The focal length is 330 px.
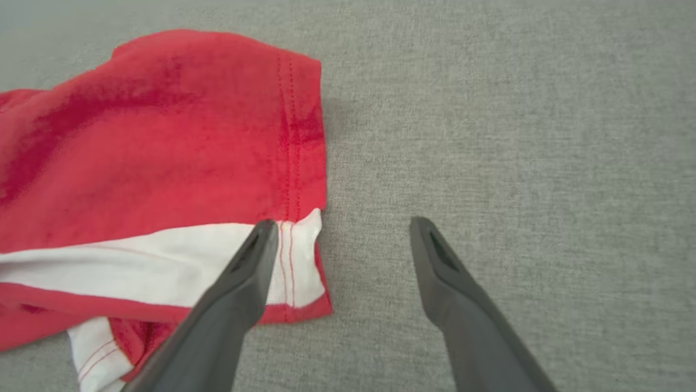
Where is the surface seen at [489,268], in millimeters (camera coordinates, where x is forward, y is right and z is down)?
(127, 54, 28)

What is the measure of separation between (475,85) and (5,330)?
264 millimetres

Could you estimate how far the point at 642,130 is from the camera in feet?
0.457

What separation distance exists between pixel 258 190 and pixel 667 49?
0.201 metres

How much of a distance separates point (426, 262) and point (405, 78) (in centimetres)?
11.8

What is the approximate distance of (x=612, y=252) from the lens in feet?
0.397

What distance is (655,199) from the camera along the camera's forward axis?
126 mm

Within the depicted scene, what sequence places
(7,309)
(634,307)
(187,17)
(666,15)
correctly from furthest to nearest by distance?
(187,17), (666,15), (7,309), (634,307)

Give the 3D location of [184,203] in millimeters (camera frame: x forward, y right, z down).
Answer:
(143, -72, 3)

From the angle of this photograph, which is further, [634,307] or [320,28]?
[320,28]

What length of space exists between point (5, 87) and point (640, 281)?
19.13 inches

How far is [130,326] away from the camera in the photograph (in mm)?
138

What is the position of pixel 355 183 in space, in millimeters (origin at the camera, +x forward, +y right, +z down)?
(155, 4, -6)

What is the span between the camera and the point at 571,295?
0.118 m

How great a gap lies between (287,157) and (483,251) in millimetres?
94

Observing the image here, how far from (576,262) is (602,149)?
52 millimetres

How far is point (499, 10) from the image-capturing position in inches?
7.51

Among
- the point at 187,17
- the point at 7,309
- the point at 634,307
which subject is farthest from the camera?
the point at 187,17

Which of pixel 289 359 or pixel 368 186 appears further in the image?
pixel 368 186

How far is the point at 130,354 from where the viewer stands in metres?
0.135

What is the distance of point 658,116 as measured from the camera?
14.1 cm

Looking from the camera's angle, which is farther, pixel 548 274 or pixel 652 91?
pixel 652 91

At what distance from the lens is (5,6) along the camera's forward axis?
75.9 centimetres
